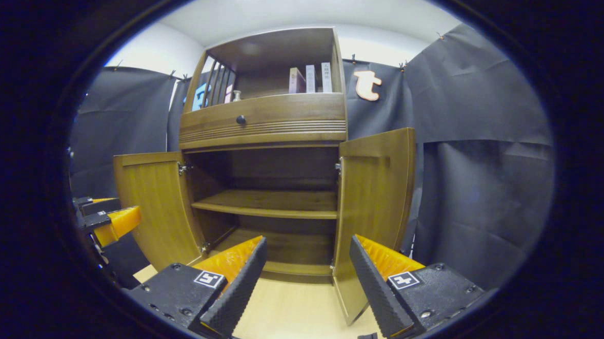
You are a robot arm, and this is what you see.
### State how much farther from the camera the surface at column 323, row 53 is than the cabinet located at column 267, row 120. Use cm. Answer in JSON.
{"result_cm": 22.5}

### State how much farther from the camera the surface at column 234, row 205 is than the surface at column 360, row 148. Use cm. Answer in JSON.
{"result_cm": 22.5}

### State how much farther from the camera the surface at column 268, row 171 is than the inner shelf located at column 269, row 202. Use cm. Answer in JSON.
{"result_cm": 20.7}

### State how much farther from the camera the surface at column 233, row 206 is than the surface at column 362, row 150. Use cm. Answer in JSON.
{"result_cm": 21.9}

### How far is the surface at column 360, row 148 located from the inner shelf located at column 269, row 202? Use cm. Answer in JSON.
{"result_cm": 33.7}

### what is distance of the surface at column 379, row 205 to the camera
Use cm. Answer in JSON.
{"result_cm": 15.4}

### Calculate the distance from the surface at column 362, row 150 to the cabinet located at column 267, row 120. Use cm. Answer in JSON.
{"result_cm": 23.2}

